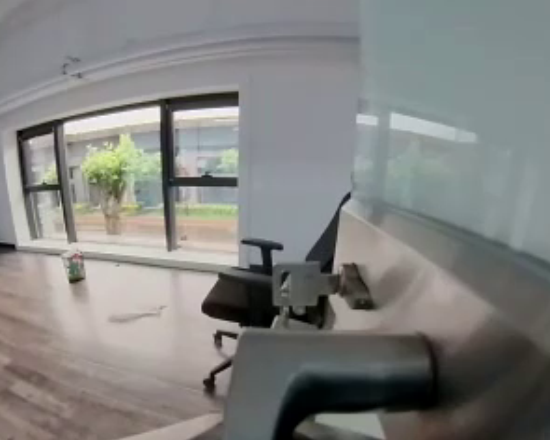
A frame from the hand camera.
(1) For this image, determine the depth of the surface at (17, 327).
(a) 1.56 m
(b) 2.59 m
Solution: (a)
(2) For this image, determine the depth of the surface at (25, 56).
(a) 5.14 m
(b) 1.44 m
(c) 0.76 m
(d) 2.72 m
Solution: (d)
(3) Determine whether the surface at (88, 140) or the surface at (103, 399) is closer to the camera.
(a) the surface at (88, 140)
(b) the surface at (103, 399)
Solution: (b)
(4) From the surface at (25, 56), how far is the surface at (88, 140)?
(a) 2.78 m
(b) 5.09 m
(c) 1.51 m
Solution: (c)
